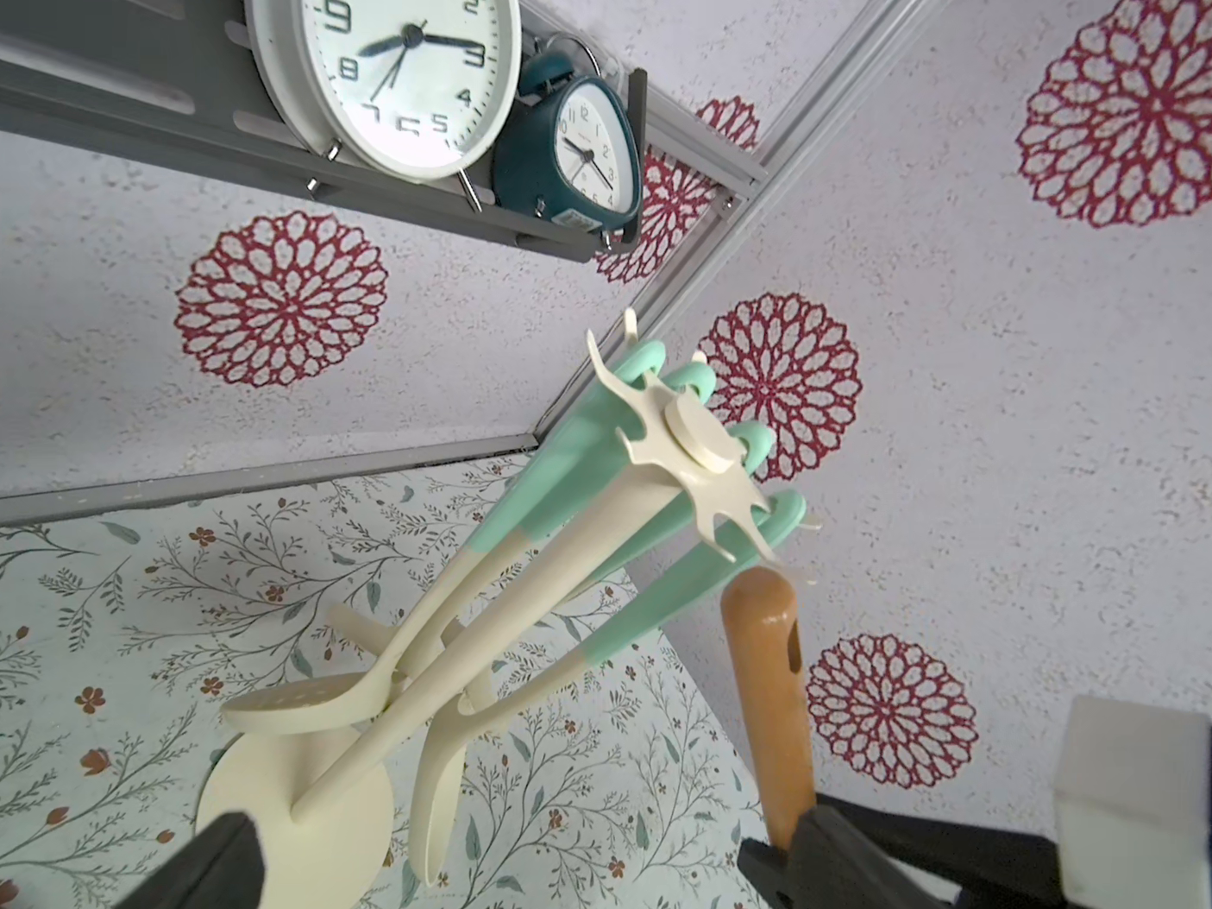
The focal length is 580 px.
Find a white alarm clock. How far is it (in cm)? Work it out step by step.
Location: (388, 77)
Edges: (268, 91), (515, 91)
Apparent size = 515 - 268 = 247 px
True size ~ 10.5 cm
Distance = focal length * true size / apparent size = 580 * 10.5 / 247 = 24.7 cm
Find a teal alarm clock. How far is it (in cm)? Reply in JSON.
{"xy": [567, 148], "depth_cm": 34.9}
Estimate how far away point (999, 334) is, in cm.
54.0
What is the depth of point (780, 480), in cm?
70.9
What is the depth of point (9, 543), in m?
0.413
